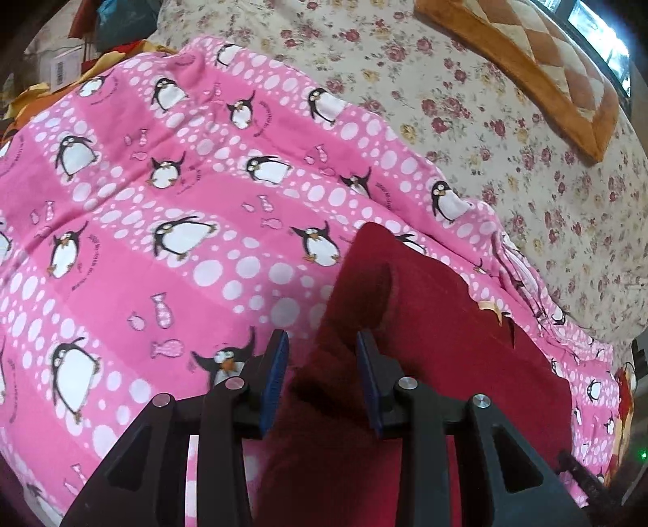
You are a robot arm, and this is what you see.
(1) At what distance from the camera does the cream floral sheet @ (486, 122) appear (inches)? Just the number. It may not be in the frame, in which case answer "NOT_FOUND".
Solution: 9.8
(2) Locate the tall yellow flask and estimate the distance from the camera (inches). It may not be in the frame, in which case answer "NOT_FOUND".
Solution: NOT_FOUND
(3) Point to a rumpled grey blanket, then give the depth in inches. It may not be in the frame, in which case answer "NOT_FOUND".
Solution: NOT_FOUND
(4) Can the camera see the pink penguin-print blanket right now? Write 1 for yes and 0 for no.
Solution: 1
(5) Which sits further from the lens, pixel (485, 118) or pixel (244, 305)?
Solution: pixel (485, 118)
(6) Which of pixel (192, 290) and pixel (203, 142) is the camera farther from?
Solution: pixel (203, 142)
